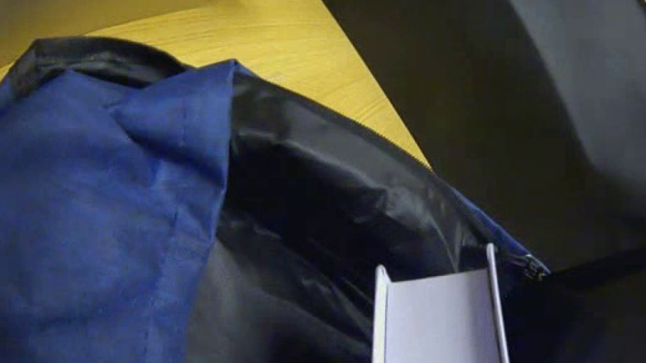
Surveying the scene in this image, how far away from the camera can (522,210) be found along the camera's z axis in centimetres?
45.4

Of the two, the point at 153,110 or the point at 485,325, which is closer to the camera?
the point at 485,325

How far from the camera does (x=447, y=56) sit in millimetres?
406

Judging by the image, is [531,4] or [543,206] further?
[543,206]

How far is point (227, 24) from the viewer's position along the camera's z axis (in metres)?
0.312

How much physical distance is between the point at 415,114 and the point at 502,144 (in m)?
0.110

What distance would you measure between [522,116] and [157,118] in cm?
39.1

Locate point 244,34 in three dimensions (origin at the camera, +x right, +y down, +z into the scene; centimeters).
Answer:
(-7.9, -14.7, 32.2)

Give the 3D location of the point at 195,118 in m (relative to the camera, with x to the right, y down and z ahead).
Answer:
(-0.045, -0.026, 0.132)

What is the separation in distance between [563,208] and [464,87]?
214 millimetres

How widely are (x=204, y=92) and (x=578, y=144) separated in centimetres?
40.9

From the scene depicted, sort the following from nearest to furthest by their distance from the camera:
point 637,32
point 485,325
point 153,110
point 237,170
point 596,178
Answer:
point 485,325 < point 153,110 < point 237,170 < point 637,32 < point 596,178

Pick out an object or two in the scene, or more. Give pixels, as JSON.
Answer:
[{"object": "schoolbag", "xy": [81, 267]}]

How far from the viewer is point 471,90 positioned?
0.412m

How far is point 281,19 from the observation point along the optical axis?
0.367 meters

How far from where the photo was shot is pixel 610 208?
0.393 meters

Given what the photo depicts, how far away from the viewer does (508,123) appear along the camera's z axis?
41.1 cm

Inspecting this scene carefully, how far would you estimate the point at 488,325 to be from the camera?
3.90 inches
